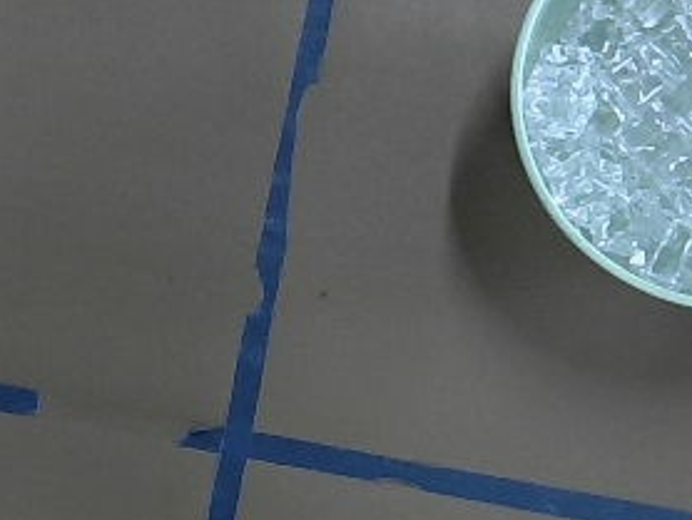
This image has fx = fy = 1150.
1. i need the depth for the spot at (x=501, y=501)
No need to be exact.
roughly 41 cm
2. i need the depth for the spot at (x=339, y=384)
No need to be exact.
roughly 41 cm
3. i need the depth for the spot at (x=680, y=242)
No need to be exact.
roughly 38 cm
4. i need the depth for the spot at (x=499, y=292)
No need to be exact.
roughly 42 cm
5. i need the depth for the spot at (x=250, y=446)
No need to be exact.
roughly 41 cm
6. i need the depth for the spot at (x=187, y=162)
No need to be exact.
roughly 42 cm
